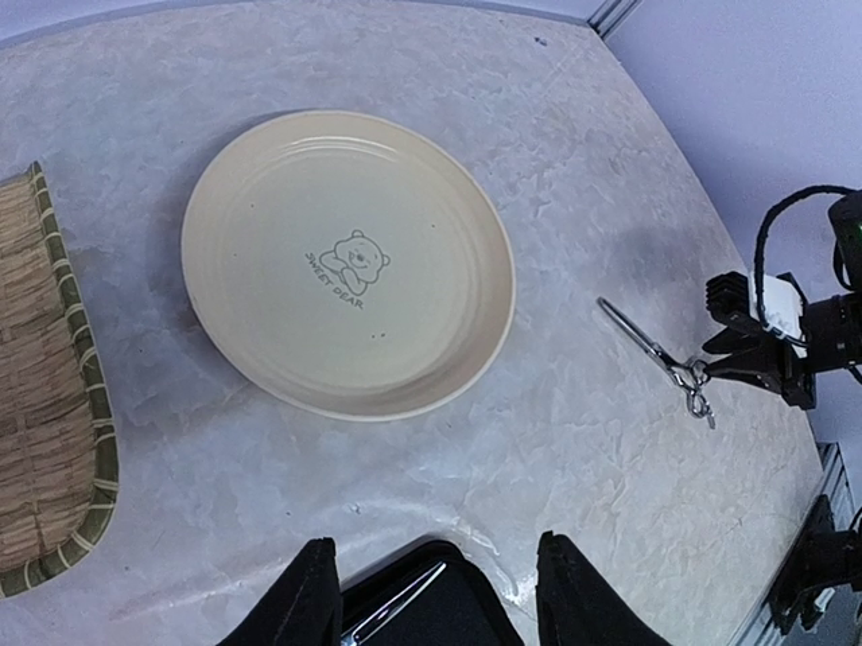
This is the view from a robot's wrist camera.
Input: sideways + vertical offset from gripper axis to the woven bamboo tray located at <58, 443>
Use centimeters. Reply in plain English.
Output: Aligning the claw with the woven bamboo tray located at <58, 443> in the gripper's own frame takes 17.7 cm left and 3.9 cm down.
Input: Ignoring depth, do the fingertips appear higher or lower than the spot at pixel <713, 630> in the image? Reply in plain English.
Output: The fingertips are higher in the image.
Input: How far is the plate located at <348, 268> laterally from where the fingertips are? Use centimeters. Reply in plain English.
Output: Relative to the jaws, the side-to-side position of the plate located at <348, 268> is 5.0 cm left.
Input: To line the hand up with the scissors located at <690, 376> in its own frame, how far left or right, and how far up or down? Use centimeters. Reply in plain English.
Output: In the gripper frame, pointing the fingers straight at the scissors located at <690, 376> calls for a shift of 23.4 cm right and 12.6 cm down.
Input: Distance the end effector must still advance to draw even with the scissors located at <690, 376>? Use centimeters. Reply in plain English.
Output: Only counting the approach direction, the scissors located at <690, 376> is forward of the fingertip plane by 26.4 cm.
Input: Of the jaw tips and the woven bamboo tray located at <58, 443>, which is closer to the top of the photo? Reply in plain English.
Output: The woven bamboo tray located at <58, 443> is nearer the top of the photo than the jaw tips.
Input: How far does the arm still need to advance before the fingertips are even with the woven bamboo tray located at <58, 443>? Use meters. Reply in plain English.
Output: The forward offset of the woven bamboo tray located at <58, 443> from the gripper's fingertips along the tool axis is 0.068 m.
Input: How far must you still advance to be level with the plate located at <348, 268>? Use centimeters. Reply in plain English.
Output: Looking down the gripper's axis, the fingertips are behind the plate located at <348, 268> by 20.2 cm.
